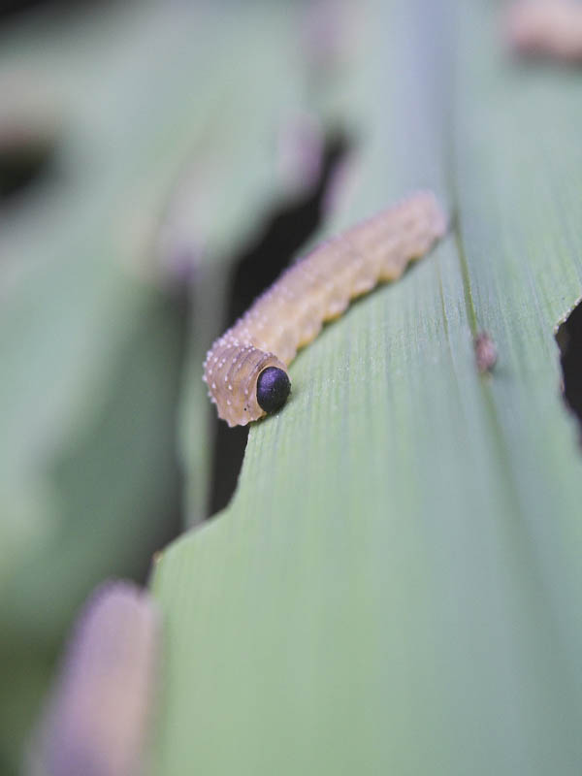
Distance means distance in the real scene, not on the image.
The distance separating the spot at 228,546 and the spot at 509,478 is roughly 1 centimeter.
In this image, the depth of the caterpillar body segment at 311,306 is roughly 4 centimeters.
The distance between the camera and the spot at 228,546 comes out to 3 centimeters.
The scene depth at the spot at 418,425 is 3 centimeters.
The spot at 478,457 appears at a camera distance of 3 centimeters.
